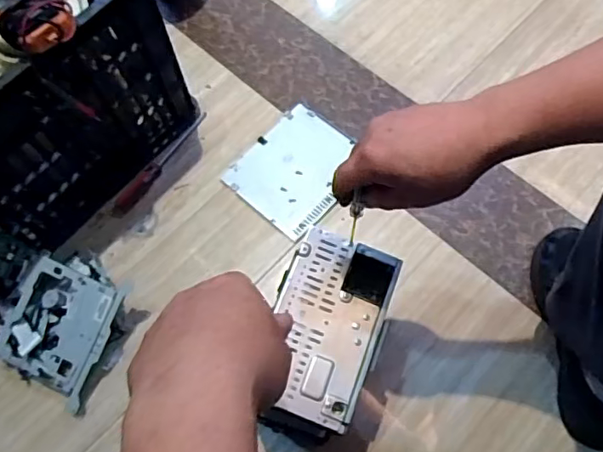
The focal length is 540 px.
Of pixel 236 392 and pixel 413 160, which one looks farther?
pixel 413 160

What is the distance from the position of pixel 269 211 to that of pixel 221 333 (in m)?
0.54

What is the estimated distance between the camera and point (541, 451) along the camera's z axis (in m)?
0.64

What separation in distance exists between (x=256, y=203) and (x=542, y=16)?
1.875ft

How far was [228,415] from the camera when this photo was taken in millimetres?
212

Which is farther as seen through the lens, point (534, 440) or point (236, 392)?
point (534, 440)

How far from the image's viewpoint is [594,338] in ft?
1.78

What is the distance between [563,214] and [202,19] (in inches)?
25.96

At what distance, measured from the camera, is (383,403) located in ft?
2.20

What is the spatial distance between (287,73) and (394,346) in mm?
463

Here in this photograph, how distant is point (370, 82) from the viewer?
864 mm

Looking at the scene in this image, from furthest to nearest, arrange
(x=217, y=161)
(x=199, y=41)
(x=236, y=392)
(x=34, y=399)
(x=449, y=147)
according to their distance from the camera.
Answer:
(x=199, y=41) → (x=217, y=161) → (x=34, y=399) → (x=449, y=147) → (x=236, y=392)

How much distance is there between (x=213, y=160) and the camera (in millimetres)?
826

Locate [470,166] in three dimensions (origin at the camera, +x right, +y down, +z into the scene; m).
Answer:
(0.117, -0.041, 0.374)

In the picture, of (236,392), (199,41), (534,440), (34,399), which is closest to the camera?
(236,392)

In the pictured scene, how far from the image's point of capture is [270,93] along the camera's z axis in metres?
0.86

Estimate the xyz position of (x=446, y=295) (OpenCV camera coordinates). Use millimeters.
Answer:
(194, 93, 722)

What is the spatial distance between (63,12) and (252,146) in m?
0.34

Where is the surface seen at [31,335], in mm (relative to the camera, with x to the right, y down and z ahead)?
(-346, 140, 693)

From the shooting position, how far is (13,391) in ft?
2.37

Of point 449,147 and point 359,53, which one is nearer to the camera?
point 449,147

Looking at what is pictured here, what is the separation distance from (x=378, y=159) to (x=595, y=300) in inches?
11.84

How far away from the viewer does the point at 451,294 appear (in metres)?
0.72
